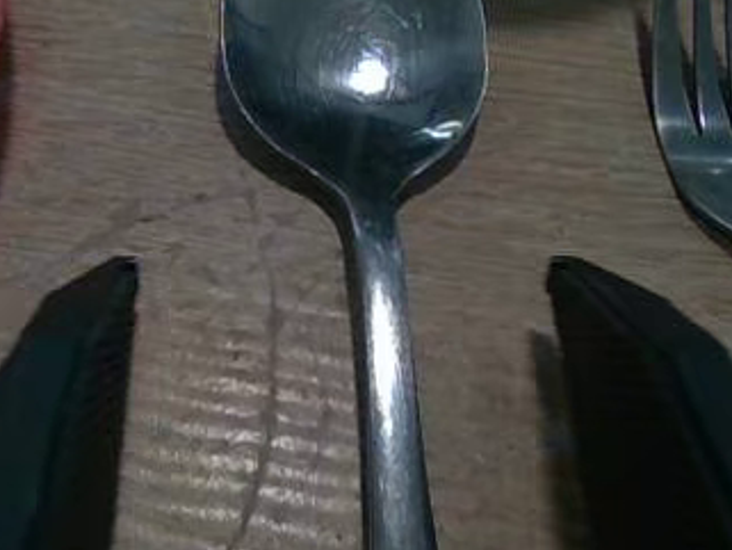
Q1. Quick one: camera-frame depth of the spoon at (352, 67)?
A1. 127mm.

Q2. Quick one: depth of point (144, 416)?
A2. 109mm.

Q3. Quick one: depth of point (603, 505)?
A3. 93mm.

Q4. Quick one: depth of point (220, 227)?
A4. 124mm.

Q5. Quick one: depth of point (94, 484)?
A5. 83mm.

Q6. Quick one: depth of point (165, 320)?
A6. 116mm.

